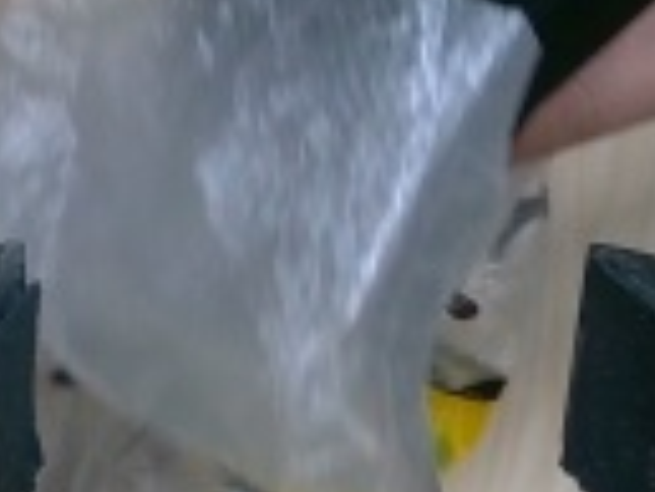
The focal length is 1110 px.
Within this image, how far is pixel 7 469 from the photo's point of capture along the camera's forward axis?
0.087 meters

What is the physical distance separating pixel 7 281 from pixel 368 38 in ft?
0.294

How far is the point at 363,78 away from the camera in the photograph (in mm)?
168

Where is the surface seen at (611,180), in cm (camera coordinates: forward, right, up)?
(36.1, 8.9, 2.1)

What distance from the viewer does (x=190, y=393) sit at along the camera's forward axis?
173 mm

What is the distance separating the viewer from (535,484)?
30.8cm

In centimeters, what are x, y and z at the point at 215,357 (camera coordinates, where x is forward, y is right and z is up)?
(17.0, -1.8, -1.7)

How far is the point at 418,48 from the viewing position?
0.546ft

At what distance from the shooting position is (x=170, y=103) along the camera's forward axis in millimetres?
175

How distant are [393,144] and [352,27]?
0.77 inches

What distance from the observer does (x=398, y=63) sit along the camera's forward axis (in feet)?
0.547

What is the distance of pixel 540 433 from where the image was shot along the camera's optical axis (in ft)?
1.035

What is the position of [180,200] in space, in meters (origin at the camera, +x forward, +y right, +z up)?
(0.172, -0.023, 0.007)

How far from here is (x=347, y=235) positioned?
165 mm
